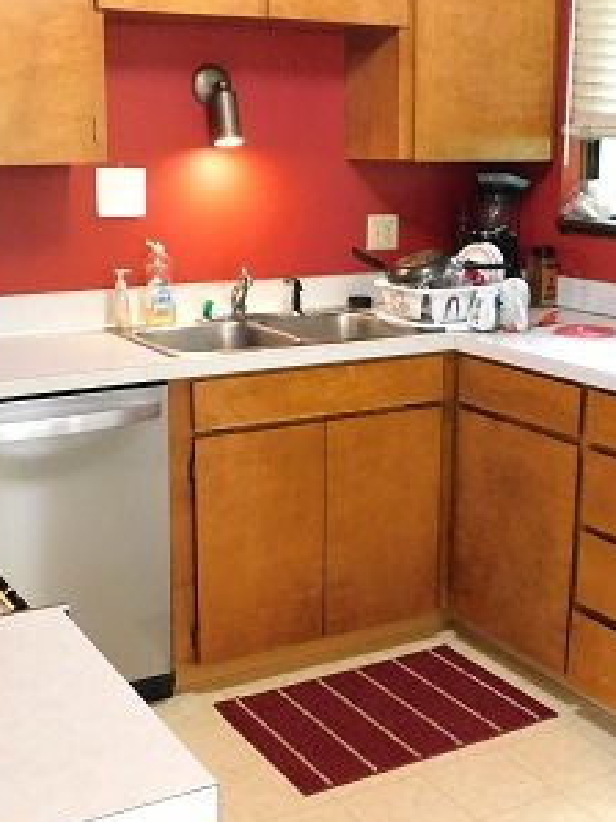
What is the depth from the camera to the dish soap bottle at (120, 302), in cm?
331.2
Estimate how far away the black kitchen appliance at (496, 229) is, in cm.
376.6
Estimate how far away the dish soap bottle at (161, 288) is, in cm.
333.8
